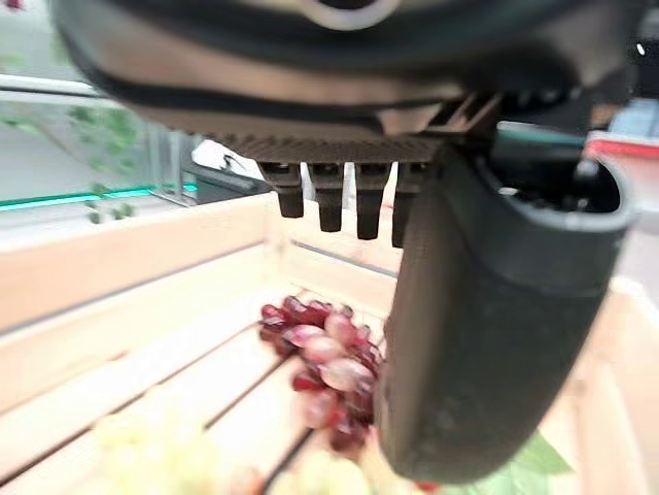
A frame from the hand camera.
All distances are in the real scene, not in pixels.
the spot at 410,90 → the spot at 44,470 length: 11.1 inches.
range the spot at 399,215 to the spot at 221,458: 7.8 inches.
closer to camera (the spot at 399,215 vs the spot at 150,444): The spot at 399,215.
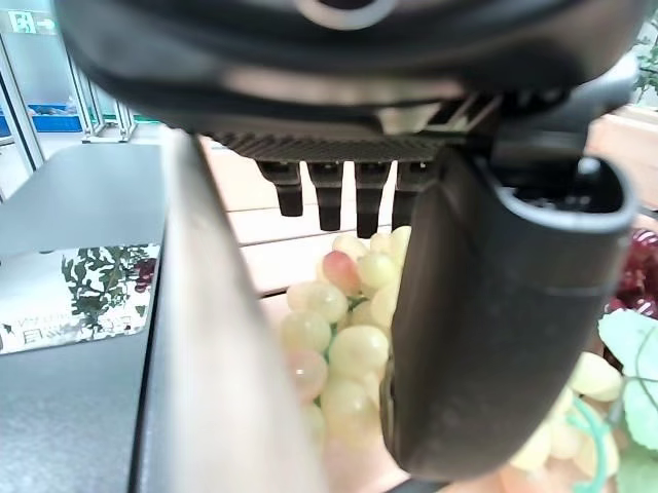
the spot at 412,144 → the spot at 120,379 length: 6.4 inches.
range the spot at 526,466 to the spot at 245,138: 5.5 inches.
closer to camera (the spot at 65,447 vs the spot at 120,379): The spot at 65,447.
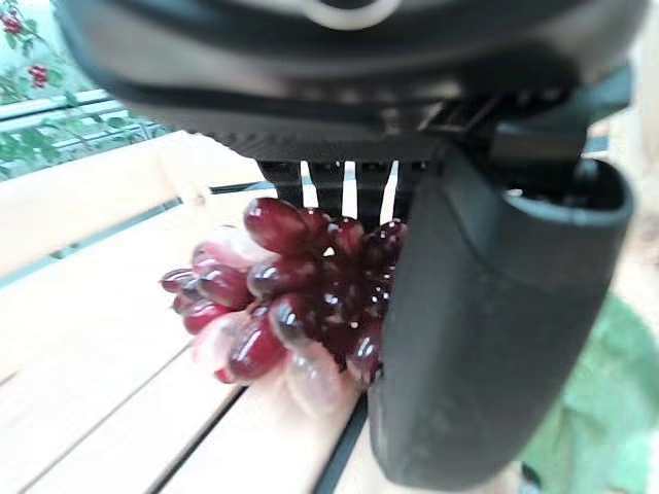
the spot at 13,295 → the spot at 403,438 length: 11.6 inches.
range the spot at 229,325 to the spot at 310,376: 1.6 inches.
closer to camera (the spot at 13,295 vs the spot at 403,438): The spot at 403,438.
